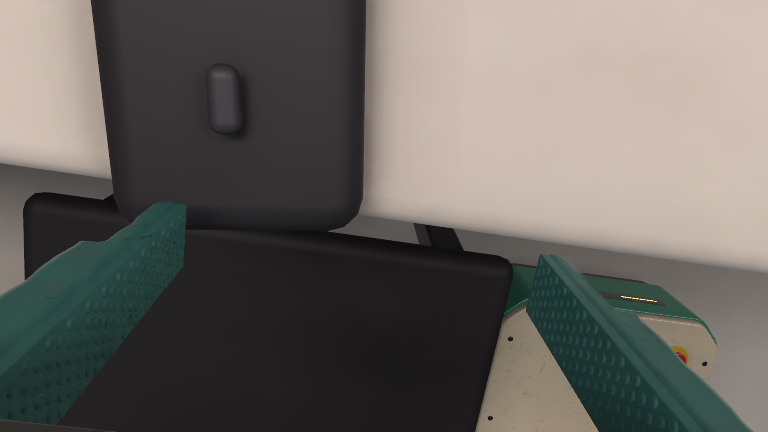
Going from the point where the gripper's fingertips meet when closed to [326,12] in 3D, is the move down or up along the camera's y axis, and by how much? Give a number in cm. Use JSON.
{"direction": "up", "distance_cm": 8.7}

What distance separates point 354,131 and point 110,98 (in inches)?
3.53

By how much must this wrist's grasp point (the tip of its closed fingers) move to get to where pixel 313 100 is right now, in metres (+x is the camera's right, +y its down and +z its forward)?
(-0.018, -0.058, -0.001)

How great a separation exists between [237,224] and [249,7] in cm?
8.1

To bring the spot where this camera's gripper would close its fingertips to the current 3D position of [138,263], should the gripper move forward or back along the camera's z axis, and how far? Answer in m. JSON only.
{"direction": "back", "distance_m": 0.052}

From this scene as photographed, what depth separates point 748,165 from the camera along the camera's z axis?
0.823 feet

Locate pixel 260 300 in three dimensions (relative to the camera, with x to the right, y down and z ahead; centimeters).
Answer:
(-12.2, 8.3, 55.5)

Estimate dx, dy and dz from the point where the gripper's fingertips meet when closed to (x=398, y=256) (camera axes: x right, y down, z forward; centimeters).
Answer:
(2.2, 2.3, 34.2)

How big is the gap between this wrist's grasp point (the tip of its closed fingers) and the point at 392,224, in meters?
0.82

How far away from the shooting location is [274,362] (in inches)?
22.68

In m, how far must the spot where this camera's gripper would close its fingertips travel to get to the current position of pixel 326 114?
0.06

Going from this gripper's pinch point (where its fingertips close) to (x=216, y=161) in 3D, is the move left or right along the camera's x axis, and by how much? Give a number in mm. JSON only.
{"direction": "left", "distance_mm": 55}

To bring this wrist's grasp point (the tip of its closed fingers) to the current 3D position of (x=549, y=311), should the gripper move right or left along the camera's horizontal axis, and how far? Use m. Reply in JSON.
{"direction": "right", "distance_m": 0.064}

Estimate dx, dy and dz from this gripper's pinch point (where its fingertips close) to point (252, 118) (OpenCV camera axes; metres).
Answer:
(-0.041, -0.052, 0.000)

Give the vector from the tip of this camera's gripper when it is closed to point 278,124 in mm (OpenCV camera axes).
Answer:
(-31, -50, 1)

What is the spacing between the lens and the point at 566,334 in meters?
0.18

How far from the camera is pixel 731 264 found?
270 mm

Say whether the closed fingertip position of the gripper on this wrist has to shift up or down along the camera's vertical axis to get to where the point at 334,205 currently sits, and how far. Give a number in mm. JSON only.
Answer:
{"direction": "up", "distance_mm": 20}

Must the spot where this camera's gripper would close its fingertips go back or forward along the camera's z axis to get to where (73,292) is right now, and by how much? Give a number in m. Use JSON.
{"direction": "back", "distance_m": 0.080}

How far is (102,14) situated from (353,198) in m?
0.11
